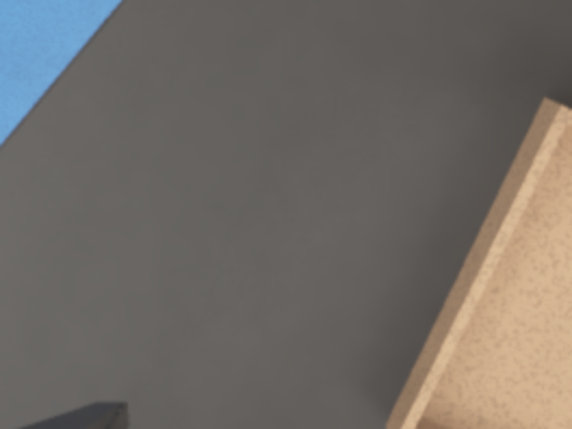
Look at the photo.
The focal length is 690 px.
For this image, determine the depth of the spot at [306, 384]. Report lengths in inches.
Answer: 12.6
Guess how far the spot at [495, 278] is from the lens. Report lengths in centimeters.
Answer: 29.1
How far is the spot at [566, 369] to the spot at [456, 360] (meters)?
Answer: 0.051
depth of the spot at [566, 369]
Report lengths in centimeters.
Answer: 29.7
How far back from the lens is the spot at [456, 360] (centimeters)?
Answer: 30.4
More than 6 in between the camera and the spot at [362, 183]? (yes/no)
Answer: yes
